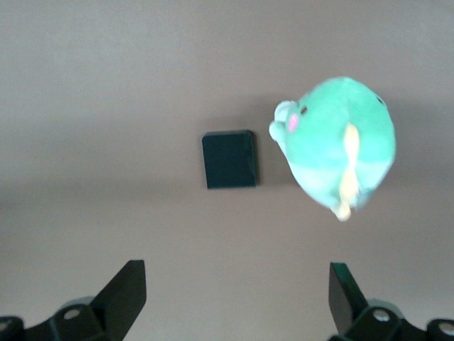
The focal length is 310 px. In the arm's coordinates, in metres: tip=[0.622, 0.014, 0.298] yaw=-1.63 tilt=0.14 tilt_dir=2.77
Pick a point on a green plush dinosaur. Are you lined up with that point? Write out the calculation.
Green plush dinosaur: at (335, 138)
Spot straight below the gripper: (260, 146)
Gap right in the image: about 0.070 m
Gap up in the image: about 0.046 m
Image right, in the arm's axes = (cos(yaw), sin(yaw)) = (cos(-1.63), sin(-1.63)) = (-0.059, -0.998)
Image up, in the arm's axes = (-sin(yaw), cos(yaw)) = (0.998, -0.059)
Move = gap right * image right + gap up * image up = 0.070 * (-0.059, -0.998) + 0.046 * (0.998, -0.059) = (0.042, -0.073) m
Target = tip + move = (0.622, 0.014) + (0.042, -0.073) = (0.664, -0.059) m
Length of the move = sqrt(0.042^2 + (-0.073)^2) = 0.084 m
Lined up (within 0.02 m)? 0.084 >= 0.02, so no
